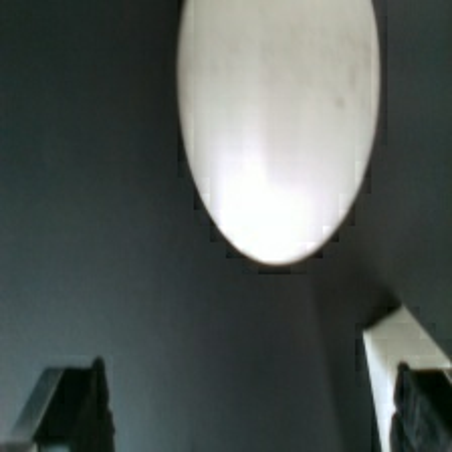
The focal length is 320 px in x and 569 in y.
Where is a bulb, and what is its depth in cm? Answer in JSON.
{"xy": [279, 122], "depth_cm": 7.8}
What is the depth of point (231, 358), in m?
0.15
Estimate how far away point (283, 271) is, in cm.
14.3
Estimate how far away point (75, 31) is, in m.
0.12
